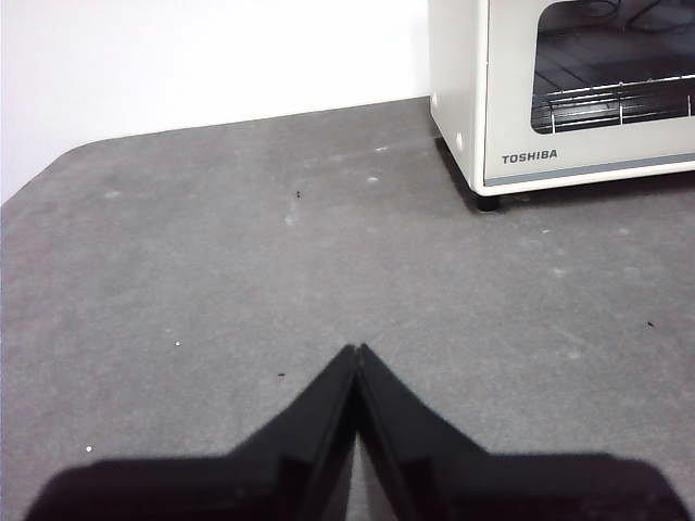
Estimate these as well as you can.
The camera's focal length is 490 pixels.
How far does the point at (534, 175) lie from the point of view of this shot? Tell me briefly. -> Close to 15.0in.
Estimate how far from the lens the point at (455, 317) is. Tell me briefly. -> Estimated at 12.2in.
Straight-line distance, the point at (609, 135) to the point at (356, 307)? Tell me briefly. -> Roughly 9.0in.
